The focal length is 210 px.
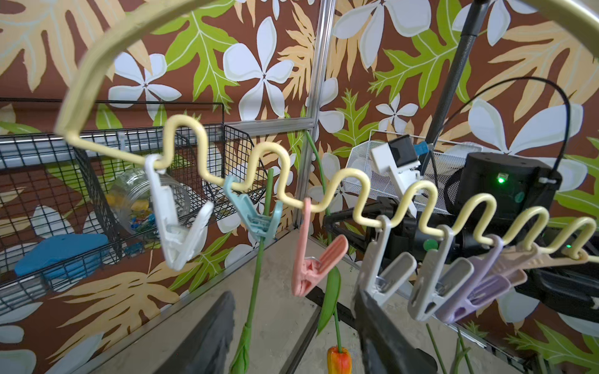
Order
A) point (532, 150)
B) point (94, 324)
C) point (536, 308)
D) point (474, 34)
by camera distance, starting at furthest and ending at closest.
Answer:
point (536, 308), point (532, 150), point (94, 324), point (474, 34)

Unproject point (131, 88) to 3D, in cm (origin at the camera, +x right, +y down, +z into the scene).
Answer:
(-25.2, -13.7, 32.0)

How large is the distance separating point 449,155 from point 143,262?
722 millimetres

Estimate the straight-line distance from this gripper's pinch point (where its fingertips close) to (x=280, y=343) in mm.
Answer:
457

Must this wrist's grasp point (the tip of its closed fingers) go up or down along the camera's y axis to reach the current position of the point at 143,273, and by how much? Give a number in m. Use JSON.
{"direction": "down", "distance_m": 0.125}

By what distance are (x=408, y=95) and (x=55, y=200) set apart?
70.8cm

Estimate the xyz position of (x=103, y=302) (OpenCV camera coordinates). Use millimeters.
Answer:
(-364, 209, 395)

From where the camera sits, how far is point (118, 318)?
426 mm

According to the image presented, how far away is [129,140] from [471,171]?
0.45m

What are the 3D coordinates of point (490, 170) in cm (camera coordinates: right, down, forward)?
(18.8, -1.3, 20.4)

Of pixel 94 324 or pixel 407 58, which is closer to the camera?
pixel 94 324

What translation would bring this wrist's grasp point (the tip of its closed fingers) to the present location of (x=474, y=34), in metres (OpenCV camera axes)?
(0.229, -0.231, 0.176)

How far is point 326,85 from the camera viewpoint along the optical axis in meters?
0.67

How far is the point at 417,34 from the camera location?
1.625 ft

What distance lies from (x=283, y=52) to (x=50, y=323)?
67.0 cm

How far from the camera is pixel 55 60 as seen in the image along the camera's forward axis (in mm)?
255

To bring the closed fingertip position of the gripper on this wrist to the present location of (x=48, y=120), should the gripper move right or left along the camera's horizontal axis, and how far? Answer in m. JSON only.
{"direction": "left", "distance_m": 0.315}

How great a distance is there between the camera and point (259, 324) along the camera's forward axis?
48.7 cm

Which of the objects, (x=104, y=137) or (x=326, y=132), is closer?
(x=104, y=137)

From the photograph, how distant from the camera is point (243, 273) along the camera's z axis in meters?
0.60

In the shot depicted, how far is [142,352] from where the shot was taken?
0.41 meters

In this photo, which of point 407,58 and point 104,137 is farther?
point 407,58

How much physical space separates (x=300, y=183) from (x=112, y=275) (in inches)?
22.45

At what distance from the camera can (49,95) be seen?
0.26 metres

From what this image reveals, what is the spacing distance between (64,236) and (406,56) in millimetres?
709

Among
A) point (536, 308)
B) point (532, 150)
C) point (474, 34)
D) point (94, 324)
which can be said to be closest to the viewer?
point (474, 34)

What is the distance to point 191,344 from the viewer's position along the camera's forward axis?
65mm
